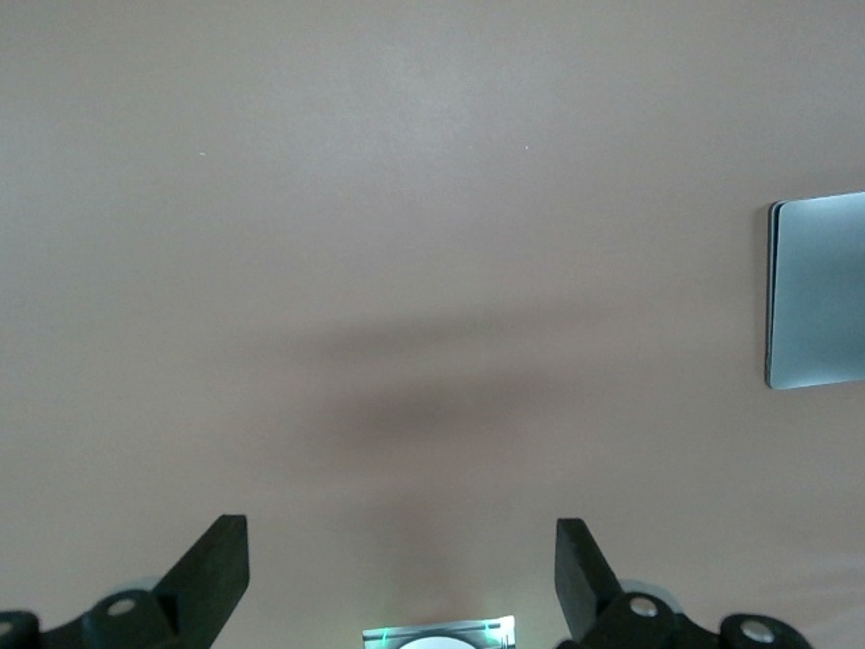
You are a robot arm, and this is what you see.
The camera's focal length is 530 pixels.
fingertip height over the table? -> 41.3 centimetres
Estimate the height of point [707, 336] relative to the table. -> 0.0 centimetres
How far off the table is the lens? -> 55.8 centimetres
